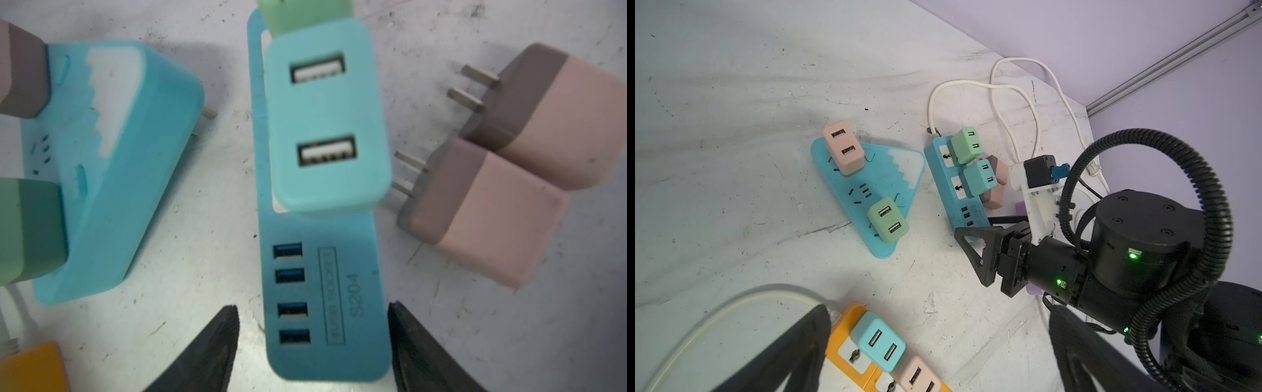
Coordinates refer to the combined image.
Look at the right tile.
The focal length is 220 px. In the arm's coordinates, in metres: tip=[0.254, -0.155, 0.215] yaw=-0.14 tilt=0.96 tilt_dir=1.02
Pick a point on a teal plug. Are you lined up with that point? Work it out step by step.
Teal plug: at (877, 340)
Where the gripper would land if it went straight down: (859, 301)
Error right in the image ≈ 0.010 m
Error up in the image ≈ -0.026 m
Image right, in the arm's axes = (cos(yaw), sin(yaw)) = (cos(-0.14), sin(-0.14)) = (0.990, -0.140)
Image up, in the arm's axes = (-sin(yaw), cos(yaw)) = (0.140, 0.990)
Move = error right · image right + error up · image up = 0.010 · (0.990, -0.140) + (-0.026) · (0.140, 0.990) = (0.006, -0.027) m
Goal = tip + move = (0.254, -0.155) + (0.006, -0.027) = (0.260, -0.182) m
Distance to move = √(0.006² + (-0.027)²) = 0.028 m
Lined up (within 0.02 m)? 0.028 ≥ 0.02, so no
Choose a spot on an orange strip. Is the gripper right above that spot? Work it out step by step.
Orange strip: at (839, 343)
Where the gripper would land if it went straight down: (859, 301)
Error right in the image ≈ -0.016 m
Error up in the image ≈ -0.032 m
Image right, in the arm's axes = (cos(yaw), sin(yaw)) = (cos(-0.14), sin(-0.14)) = (0.990, -0.140)
Image up, in the arm's axes = (-sin(yaw), cos(yaw)) = (0.140, 0.990)
Move = error right · image right + error up · image up = -0.016 · (0.990, -0.140) + (-0.032) · (0.140, 0.990) = (-0.020, -0.029) m
Goal = tip + move = (0.254, -0.155) + (-0.020, -0.029) = (0.234, -0.184) m
Distance to move = √((-0.020)² + (-0.029)²) = 0.035 m
Lined up (within 0.02 m)? 0.035 ≥ 0.02, so no
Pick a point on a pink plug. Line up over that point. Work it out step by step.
Pink plug: at (843, 147)
Where the gripper would land if it went straight down: (859, 301)
Error right in the image ≈ -0.044 m
Error up in the image ≈ 0.132 m
Image right, in the arm's axes = (cos(yaw), sin(yaw)) = (cos(-0.14), sin(-0.14)) = (0.990, -0.140)
Image up, in the arm's axes = (-sin(yaw), cos(yaw)) = (0.140, 0.990)
Move = error right · image right + error up · image up = -0.044 · (0.990, -0.140) + 0.132 · (0.140, 0.990) = (-0.025, 0.137) m
Goal = tip + move = (0.254, -0.155) + (-0.025, 0.137) = (0.229, -0.018) m
Distance to move = √((-0.025)² + 0.137²) = 0.139 m
Already lined up (within 0.02 m)? 0.139 ≥ 0.02, so no
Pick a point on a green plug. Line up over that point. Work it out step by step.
Green plug: at (887, 220)
Where the gripper would land if it went straight down: (859, 301)
Error right in the image ≈ 0.006 m
Error up in the image ≈ 0.071 m
Image right, in the arm's axes = (cos(yaw), sin(yaw)) = (cos(-0.14), sin(-0.14)) = (0.990, -0.140)
Image up, in the arm's axes = (-sin(yaw), cos(yaw)) = (0.140, 0.990)
Move = error right · image right + error up · image up = 0.006 · (0.990, -0.140) + 0.071 · (0.140, 0.990) = (0.016, 0.069) m
Goal = tip + move = (0.254, -0.155) + (0.016, 0.069) = (0.270, -0.086) m
Distance to move = √(0.016² + 0.069²) = 0.071 m
Already lined up (within 0.02 m)? 0.071 ≥ 0.02, so no
